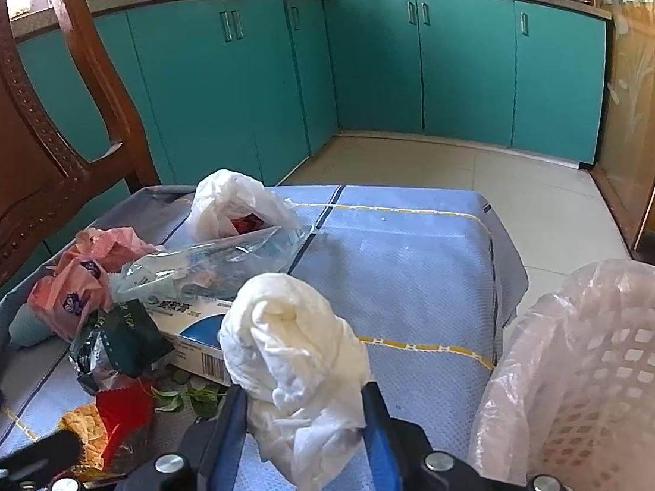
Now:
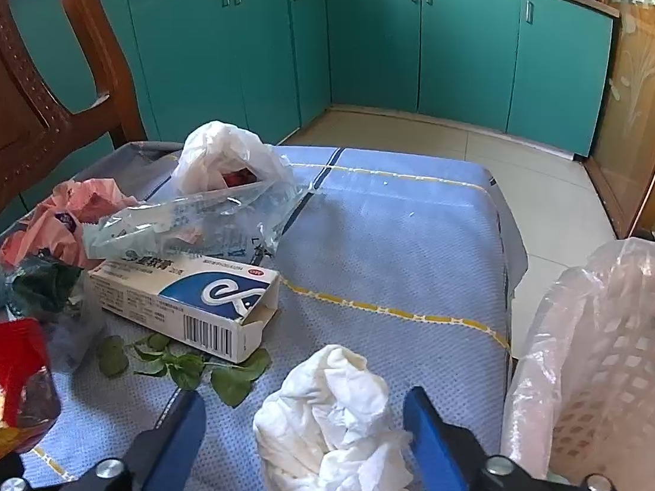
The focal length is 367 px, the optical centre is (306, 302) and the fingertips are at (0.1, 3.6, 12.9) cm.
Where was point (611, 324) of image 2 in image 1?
[594, 341]
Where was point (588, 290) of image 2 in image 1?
[558, 315]
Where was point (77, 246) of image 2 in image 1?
[103, 292]
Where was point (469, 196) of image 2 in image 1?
[462, 226]
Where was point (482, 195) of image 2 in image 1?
[475, 223]
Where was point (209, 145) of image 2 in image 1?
[217, 194]
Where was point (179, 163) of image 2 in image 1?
[192, 210]
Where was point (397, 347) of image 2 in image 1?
[392, 375]
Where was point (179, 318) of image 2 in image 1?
[198, 356]
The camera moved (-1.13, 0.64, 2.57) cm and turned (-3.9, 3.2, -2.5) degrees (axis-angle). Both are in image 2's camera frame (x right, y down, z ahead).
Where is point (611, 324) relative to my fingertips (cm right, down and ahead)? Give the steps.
Same point in image 1: (594, 341)
Lens distortion: too large to triangulate
Depth by eye ≈ 14.7 cm
Right of the camera ≈ 16.4 cm
Down from the camera ≈ 1.2 cm
Offset = (right, down, depth) - fingertips = (16.4, 1.2, 14.7) - (0.1, 3.6, 12.9) = (16.3, -2.4, 1.8) cm
If I closed now, would that point be between the fingertips? no
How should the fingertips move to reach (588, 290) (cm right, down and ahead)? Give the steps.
Same point in image 1: (558, 315)
Lens distortion: too large to triangulate
Depth by eye ≈ 12.5 cm
Right of the camera ≈ 12.2 cm
Down from the camera ≈ -0.5 cm
Offset = (right, down, depth) - fingertips = (12.2, -0.5, 12.5) - (0.1, 3.6, 12.9) = (12.1, -4.1, -0.4) cm
If I closed now, would that point be between the fingertips? no
